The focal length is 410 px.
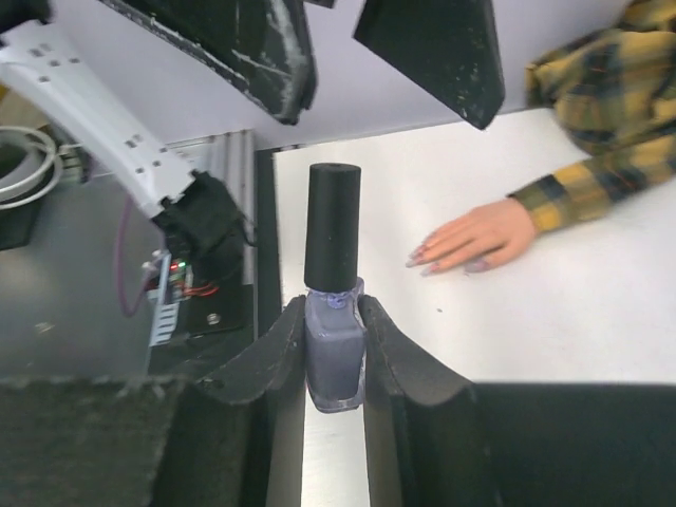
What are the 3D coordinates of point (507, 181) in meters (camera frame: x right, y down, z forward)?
(0.251, -0.115, 0.612)

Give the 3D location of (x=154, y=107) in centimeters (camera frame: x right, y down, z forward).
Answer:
(-31.7, -26.0, 70.3)

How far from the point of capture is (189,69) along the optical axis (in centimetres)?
66.0

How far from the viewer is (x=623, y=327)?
17.91 inches

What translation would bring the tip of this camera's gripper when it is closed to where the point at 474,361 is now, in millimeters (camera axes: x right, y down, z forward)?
(150, 95, 301)

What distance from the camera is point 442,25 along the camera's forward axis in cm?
14.4

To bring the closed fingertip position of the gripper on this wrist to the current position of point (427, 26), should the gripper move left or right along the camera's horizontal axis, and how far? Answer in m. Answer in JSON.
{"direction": "right", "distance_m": 0.033}

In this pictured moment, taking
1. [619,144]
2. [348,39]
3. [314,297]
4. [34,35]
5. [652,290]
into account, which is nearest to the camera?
[314,297]

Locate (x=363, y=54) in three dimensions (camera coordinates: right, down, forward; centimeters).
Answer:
(4.1, -34.0, 68.2)

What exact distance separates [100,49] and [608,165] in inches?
29.59

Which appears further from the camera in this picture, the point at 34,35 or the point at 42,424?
the point at 34,35

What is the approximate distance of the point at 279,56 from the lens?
8.4 cm

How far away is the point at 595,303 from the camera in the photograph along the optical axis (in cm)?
47.6

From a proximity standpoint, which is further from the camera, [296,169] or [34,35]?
[296,169]

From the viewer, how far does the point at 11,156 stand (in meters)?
0.701

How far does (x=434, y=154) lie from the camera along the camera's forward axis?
666mm

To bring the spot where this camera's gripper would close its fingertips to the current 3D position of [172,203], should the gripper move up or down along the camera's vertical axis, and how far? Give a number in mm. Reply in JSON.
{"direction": "up", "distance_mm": 75}

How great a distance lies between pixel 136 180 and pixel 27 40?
0.455 feet

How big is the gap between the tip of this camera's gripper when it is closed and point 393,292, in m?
0.373

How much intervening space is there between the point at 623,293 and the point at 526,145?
0.286m

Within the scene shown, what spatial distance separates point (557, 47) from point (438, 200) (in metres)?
0.385

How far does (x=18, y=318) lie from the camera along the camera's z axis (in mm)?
547

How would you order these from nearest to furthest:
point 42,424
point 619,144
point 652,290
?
1. point 42,424
2. point 652,290
3. point 619,144

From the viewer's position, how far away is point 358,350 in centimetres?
11.0

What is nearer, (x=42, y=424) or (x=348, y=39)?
(x=42, y=424)

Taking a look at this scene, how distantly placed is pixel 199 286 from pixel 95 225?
245 millimetres

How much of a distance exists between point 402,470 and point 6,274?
0.728 metres
